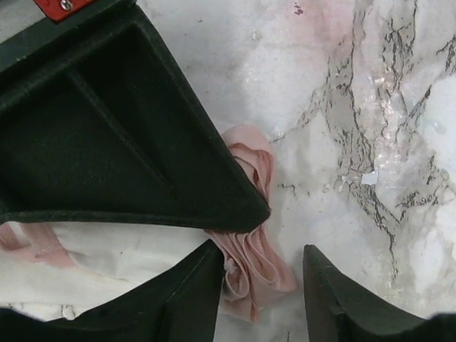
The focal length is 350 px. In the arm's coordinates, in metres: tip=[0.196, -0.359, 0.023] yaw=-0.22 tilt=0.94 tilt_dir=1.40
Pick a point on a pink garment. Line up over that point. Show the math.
Pink garment: pixel (259, 277)
Spot straight below the gripper: (260, 254)
Gap right in the image ~ 0.000 m
Gap up in the image ~ -0.010 m
Image right, in the arm's axes = (cos(yaw), sin(yaw)) = (cos(-0.22), sin(-0.22)) = (0.976, -0.218)
Image up, in the arm's axes = (-sin(yaw), cos(yaw)) = (0.218, 0.976)
Move = gap right * image right + gap up * image up = 0.000 * (0.976, -0.218) + (-0.010) * (0.218, 0.976) = (-0.002, -0.010) m
Target = tip + move = (0.196, -0.359) + (-0.002, -0.010) = (0.194, -0.369) m
Distance to move = sqrt((-0.002)**2 + (-0.010)**2) = 0.010 m
Lined up before the move (within 0.02 m)? 0.010 < 0.02, so yes
